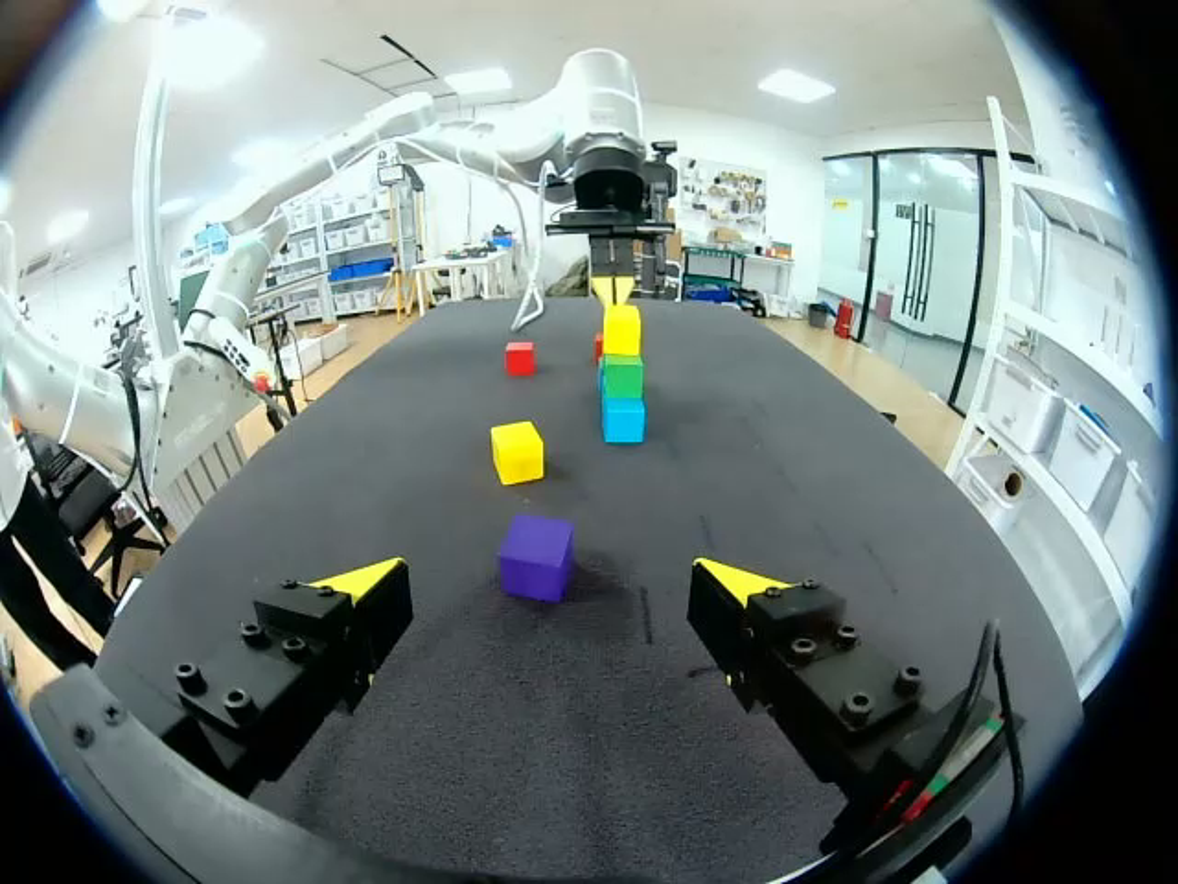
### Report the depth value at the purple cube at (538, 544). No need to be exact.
17 cm

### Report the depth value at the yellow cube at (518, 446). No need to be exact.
25 cm

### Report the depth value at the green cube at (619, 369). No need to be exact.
30 cm

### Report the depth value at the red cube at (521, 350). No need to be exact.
43 cm

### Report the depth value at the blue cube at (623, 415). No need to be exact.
30 cm

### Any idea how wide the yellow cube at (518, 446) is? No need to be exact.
3 cm

